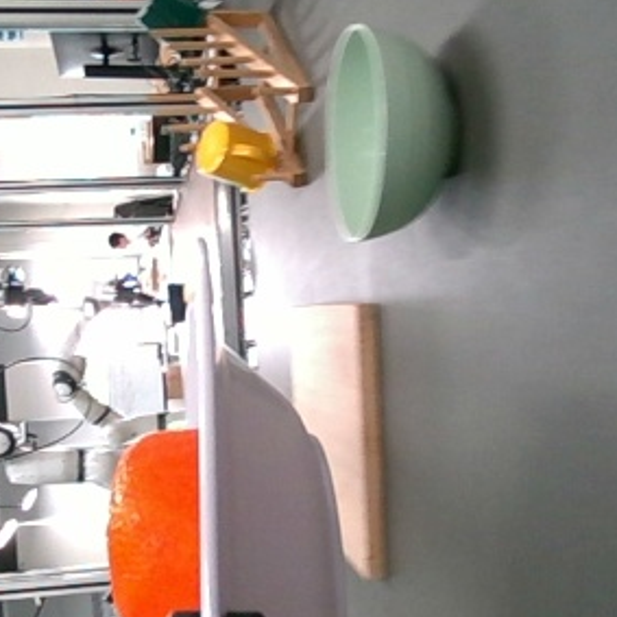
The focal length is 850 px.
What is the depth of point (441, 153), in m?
0.492
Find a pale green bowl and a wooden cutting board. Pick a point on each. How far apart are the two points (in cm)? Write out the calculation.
Pale green bowl: pixel (391, 112), depth ≈ 47.1 cm
Wooden cutting board: pixel (332, 339), depth ≈ 80.9 cm
Difference across the image ≈ 11.2 cm
Depth difference = 80.9 − 47.1 = 33.8 cm
Total distance = √(difference across the image² + depth difference²) = √(11.2² + 33.8²) = 35.6 cm
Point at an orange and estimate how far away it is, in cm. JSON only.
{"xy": [153, 519], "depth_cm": 23.3}
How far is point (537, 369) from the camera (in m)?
0.426
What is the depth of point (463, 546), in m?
0.541
